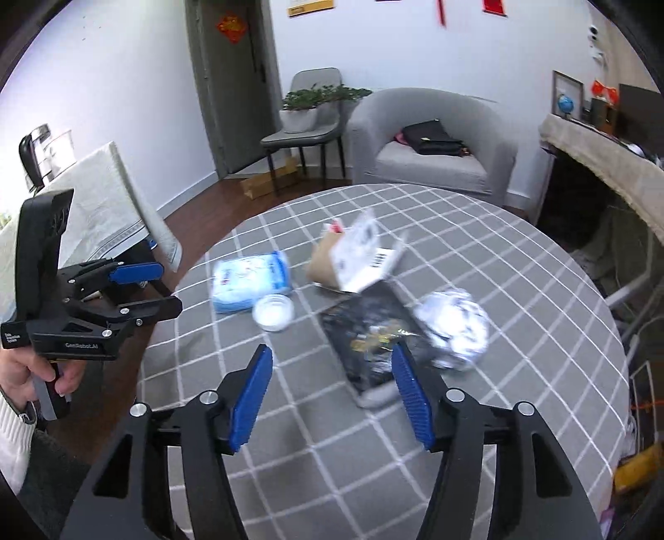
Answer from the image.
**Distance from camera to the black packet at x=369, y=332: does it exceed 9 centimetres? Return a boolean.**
True

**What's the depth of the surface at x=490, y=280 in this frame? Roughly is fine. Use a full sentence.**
The camera is separated from the surface at x=490, y=280 by 21 centimetres.

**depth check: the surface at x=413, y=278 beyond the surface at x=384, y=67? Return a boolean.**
False

